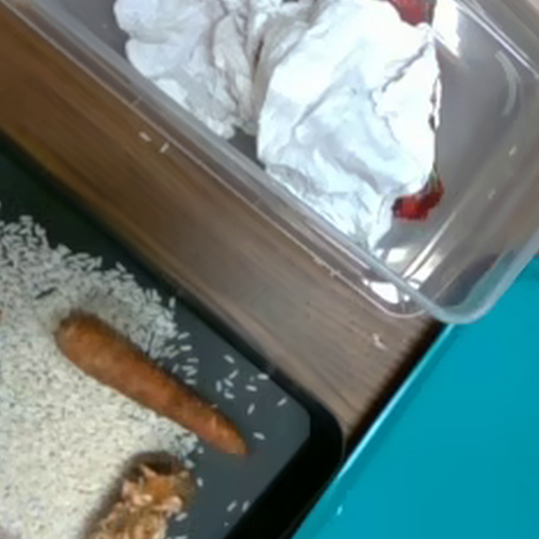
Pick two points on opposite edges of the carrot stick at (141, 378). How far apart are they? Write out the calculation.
True span ≈ 12.1 cm
Edge pixels: (60, 324), (246, 448)
Span in the image = √((246 − 60)² + (448 − 324)²) = 224 px
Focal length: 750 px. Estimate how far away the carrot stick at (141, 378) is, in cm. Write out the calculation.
Distance from the camera = focal length × true span / span in the image = 750 × 12.1 / 224 = 40.5 cm
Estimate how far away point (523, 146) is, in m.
0.460
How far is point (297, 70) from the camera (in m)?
0.377
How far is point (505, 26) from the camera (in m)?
0.452
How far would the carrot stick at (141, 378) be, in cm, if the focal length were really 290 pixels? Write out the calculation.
Distance from the camera = focal length × true span / span in the image = 290 × 12.1 / 224 = 15.7 cm
